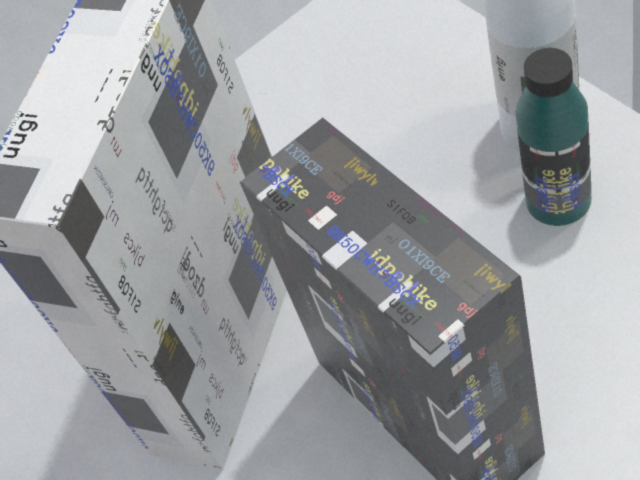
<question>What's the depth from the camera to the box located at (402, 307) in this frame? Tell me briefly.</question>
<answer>58.0 cm from the camera.</answer>
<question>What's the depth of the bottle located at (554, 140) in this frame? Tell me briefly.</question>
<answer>76.1 cm from the camera.</answer>
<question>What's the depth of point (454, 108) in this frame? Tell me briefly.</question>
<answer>92.0 cm from the camera.</answer>
